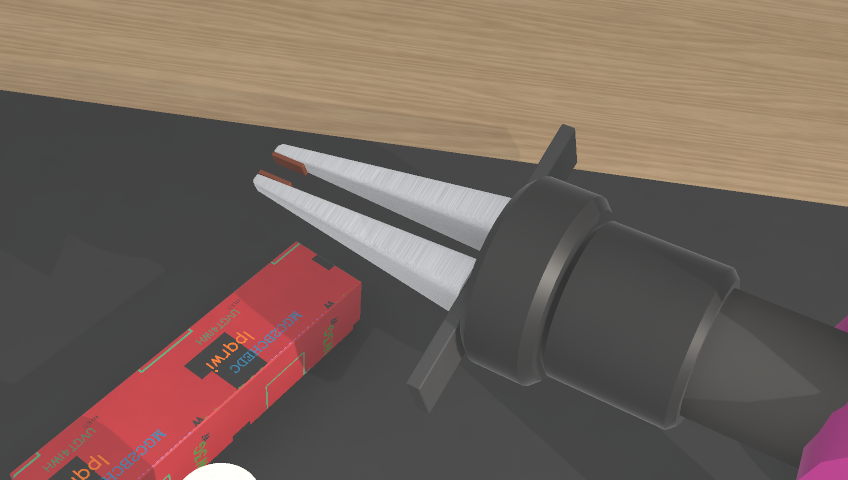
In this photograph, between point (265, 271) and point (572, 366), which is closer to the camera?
point (572, 366)

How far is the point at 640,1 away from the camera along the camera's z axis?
2.257m

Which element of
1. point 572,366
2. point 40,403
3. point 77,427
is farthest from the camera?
point 40,403

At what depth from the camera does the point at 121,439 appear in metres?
0.504

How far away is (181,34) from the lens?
2.060m

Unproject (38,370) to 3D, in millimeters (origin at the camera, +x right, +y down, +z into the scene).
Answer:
(-210, 71, 573)

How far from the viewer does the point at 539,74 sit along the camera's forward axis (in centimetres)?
205.1

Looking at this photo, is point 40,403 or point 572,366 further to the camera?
point 40,403

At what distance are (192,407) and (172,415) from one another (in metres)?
0.010

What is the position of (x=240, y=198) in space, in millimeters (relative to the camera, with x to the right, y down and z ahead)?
(-118, -27, 676)

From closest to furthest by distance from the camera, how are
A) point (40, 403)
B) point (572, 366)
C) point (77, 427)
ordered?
point (572, 366) → point (77, 427) → point (40, 403)

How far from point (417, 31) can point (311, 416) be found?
164.1cm

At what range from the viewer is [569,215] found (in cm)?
36.6

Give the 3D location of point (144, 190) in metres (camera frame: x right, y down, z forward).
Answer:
(-0.179, -0.032, 0.675)

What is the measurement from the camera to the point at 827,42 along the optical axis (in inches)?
86.54

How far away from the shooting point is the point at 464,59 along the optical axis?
2068mm

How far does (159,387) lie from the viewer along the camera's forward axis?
52.6cm

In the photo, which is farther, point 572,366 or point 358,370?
point 358,370

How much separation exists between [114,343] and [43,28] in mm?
1627

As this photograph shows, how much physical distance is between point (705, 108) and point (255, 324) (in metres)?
1.612

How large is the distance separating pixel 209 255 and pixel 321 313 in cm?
11.0

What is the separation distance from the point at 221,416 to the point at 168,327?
9.4cm

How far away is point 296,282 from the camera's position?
581 millimetres
